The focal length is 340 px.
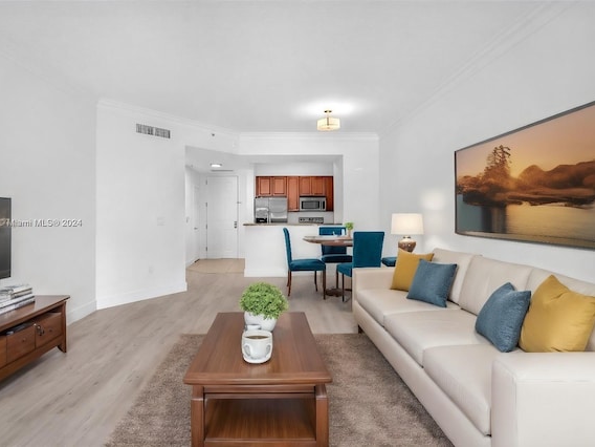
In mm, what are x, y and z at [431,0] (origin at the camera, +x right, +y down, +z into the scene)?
(941, -1576, 2476)

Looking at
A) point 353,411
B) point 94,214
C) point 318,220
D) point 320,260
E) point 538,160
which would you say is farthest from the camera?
point 318,220

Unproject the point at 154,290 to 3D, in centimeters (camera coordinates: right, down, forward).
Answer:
(-211, 98, 497)

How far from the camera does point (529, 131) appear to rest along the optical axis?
2676 mm

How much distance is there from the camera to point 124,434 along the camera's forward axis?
5.87ft

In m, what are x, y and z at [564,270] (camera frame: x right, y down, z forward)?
(1.81, 0.32, 2.42)

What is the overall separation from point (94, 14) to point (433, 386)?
3.37 meters

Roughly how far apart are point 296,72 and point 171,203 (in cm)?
277

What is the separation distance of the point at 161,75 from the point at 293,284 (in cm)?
381

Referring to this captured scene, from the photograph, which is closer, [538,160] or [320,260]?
[538,160]

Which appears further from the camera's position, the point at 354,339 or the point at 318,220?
the point at 318,220

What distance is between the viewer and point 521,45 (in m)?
2.80

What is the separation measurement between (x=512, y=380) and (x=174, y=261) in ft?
15.7

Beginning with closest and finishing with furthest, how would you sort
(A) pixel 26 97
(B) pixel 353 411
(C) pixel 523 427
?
(C) pixel 523 427 < (B) pixel 353 411 < (A) pixel 26 97

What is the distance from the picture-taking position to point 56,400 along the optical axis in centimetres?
214

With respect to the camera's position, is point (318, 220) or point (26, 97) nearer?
point (26, 97)

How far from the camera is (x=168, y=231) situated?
513 centimetres

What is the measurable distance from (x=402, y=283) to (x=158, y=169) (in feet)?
12.3

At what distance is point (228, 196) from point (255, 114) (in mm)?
4146

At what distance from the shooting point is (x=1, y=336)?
223 cm

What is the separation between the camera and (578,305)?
1.59m

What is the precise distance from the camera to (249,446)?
157 centimetres

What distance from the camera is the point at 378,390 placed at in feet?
7.57
